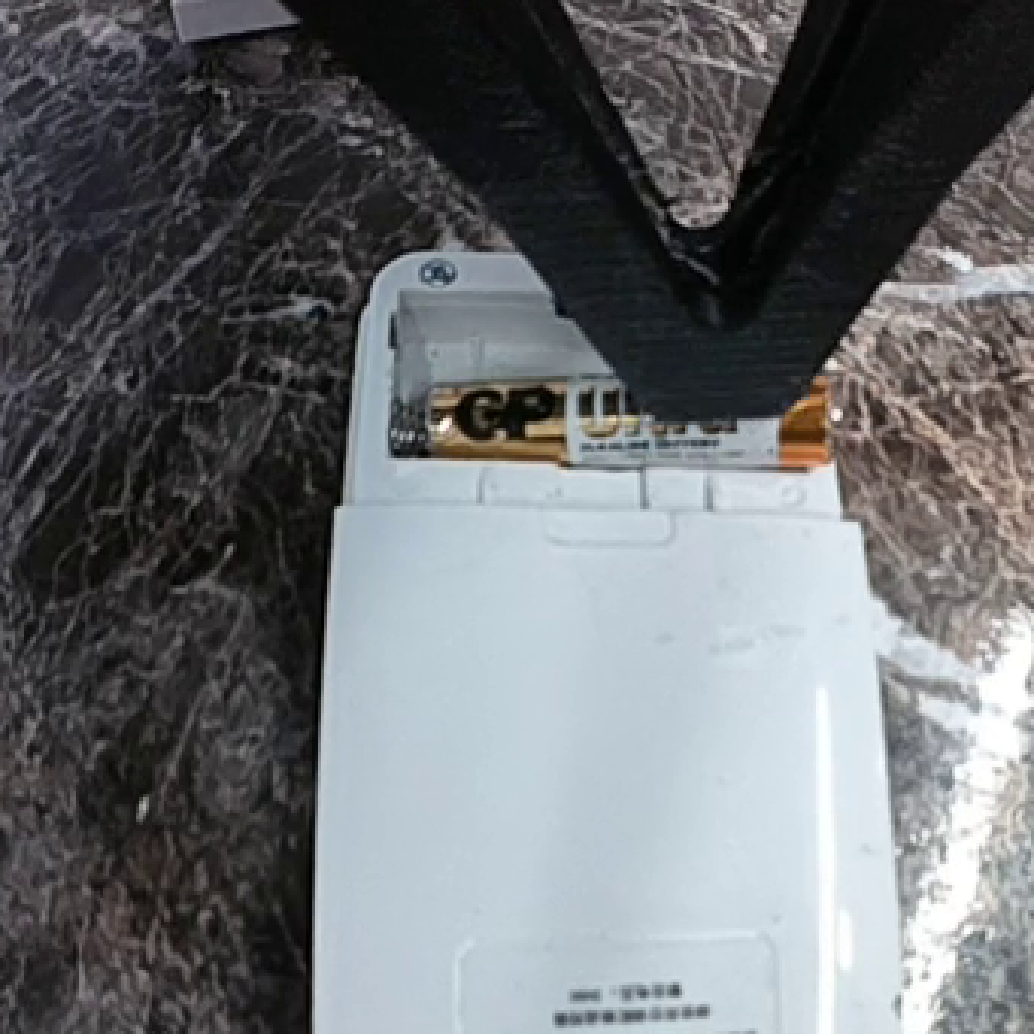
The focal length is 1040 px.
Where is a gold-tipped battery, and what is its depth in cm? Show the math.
Location: (586, 423)
Edge pixels: (425, 427), (829, 422)
Span in pixels = sqrt((829 - 425)**2 + (427 - 422)**2) = 404 px
Real span ~ 4.3 cm
Distance = focal length * real span / span in pixels = 1040 * 4.3 / 404 = 11.1 cm
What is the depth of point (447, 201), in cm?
13.2
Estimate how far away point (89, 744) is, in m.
0.107
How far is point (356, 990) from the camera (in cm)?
8.6
